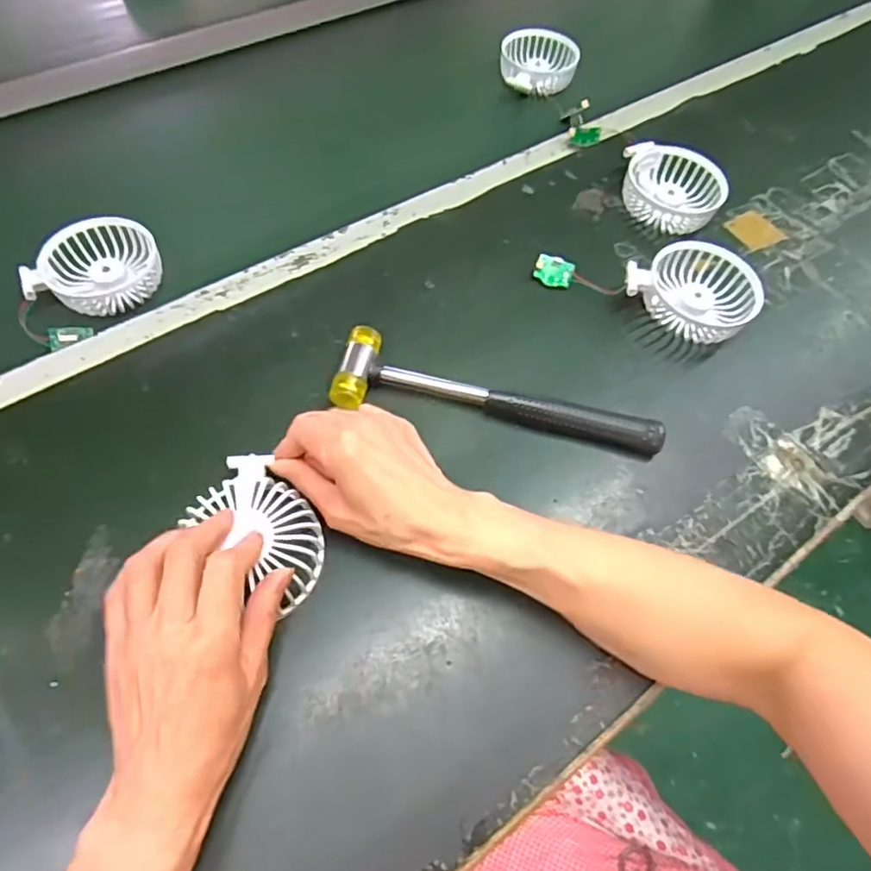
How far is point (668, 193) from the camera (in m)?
0.536
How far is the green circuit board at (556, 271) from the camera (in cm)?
49.8
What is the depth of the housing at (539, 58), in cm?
68.6
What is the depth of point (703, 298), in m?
0.474
